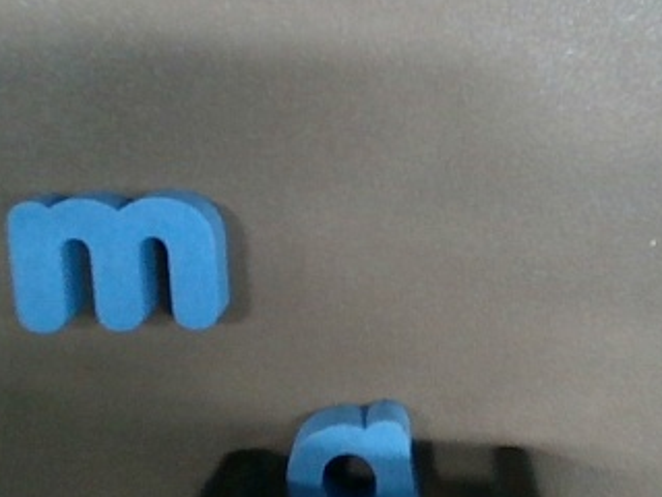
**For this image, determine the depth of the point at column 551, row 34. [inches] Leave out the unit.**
5.3

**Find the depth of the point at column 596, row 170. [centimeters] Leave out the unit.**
14.0

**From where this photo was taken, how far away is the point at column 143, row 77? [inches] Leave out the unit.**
5.7

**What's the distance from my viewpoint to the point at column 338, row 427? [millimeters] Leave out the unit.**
149

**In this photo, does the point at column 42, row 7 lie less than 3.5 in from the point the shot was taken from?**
no

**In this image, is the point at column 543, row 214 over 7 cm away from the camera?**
yes

